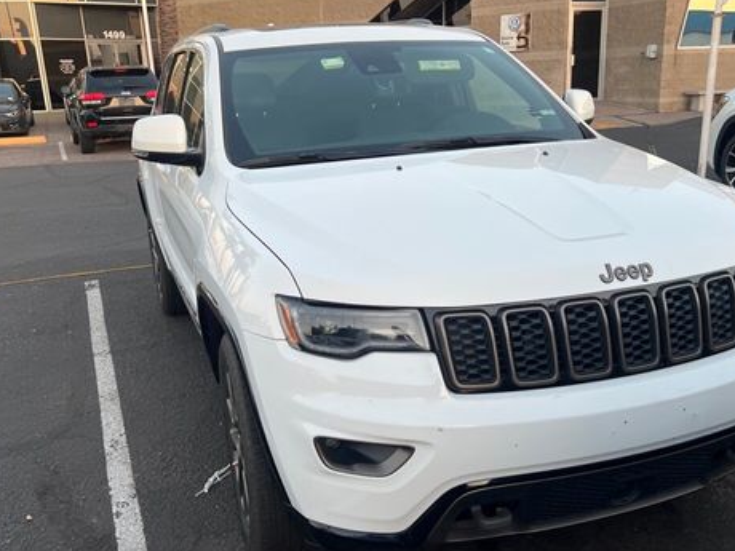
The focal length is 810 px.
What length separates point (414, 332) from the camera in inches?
88.8

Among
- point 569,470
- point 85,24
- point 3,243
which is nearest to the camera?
point 569,470

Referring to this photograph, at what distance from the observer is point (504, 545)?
9.68 ft

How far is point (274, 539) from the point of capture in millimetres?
2702

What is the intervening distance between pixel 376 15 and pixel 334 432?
24832mm

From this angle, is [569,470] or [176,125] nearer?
[569,470]

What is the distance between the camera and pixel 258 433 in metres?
2.56

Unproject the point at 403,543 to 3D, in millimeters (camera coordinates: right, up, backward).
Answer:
(102, -763, -2282)

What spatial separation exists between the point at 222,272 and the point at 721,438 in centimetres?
168

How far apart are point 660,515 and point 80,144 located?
1675 cm

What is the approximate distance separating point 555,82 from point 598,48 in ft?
5.33

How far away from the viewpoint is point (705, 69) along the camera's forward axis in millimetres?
20152

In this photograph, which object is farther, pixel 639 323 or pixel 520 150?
pixel 520 150

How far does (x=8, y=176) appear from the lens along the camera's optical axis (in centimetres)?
1432

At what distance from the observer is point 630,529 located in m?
3.01

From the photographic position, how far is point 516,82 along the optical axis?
416cm

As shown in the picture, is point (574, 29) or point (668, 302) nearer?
point (668, 302)

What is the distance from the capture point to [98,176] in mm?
13704

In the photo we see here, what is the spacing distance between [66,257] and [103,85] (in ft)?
33.2

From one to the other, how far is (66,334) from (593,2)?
63.2 feet

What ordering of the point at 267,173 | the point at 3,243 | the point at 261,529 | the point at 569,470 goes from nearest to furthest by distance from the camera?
the point at 569,470, the point at 261,529, the point at 267,173, the point at 3,243

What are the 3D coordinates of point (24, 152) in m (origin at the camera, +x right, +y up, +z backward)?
(-7.50, 2.68, -18.19)

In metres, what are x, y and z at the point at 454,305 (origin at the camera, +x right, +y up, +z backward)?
(0.24, -0.08, -2.24)
